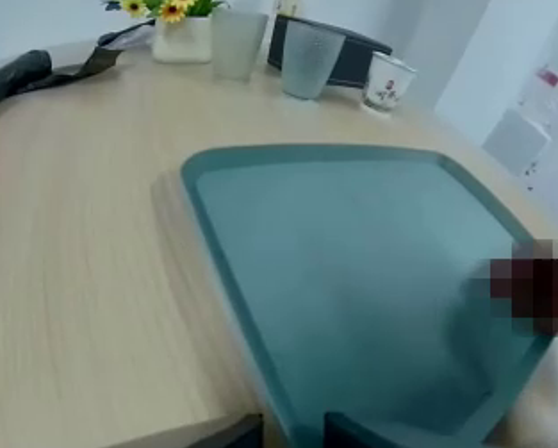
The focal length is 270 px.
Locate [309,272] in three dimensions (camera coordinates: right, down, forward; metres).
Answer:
(0.018, 0.028, 0.156)

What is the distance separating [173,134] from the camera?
0.247 meters

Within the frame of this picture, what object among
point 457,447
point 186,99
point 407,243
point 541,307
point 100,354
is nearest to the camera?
point 457,447

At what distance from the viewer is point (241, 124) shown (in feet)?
0.945

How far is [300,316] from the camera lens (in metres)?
0.132

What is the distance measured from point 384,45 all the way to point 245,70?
0.308 metres

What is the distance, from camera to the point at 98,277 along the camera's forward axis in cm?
12.7

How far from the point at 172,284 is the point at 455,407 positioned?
0.168m

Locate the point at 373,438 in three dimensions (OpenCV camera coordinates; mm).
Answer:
(28, 62, 60)

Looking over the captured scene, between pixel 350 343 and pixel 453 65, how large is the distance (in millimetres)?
1159

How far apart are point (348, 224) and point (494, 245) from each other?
0.570 feet

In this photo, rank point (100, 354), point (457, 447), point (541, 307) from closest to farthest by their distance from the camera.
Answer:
point (457, 447) < point (100, 354) < point (541, 307)

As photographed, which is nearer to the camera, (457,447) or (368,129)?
(457,447)

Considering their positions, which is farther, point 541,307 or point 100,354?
point 541,307

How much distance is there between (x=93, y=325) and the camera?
10.8cm

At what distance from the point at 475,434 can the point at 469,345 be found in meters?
0.058

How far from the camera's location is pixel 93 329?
107mm

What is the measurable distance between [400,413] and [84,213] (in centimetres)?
21.8

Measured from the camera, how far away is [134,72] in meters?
0.380

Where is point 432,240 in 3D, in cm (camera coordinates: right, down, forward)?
(12.9, 0.9, 20.9)

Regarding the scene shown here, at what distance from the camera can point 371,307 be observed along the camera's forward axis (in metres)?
0.145

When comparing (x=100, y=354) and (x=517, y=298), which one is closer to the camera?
(x=100, y=354)

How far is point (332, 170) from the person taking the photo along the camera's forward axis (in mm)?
252
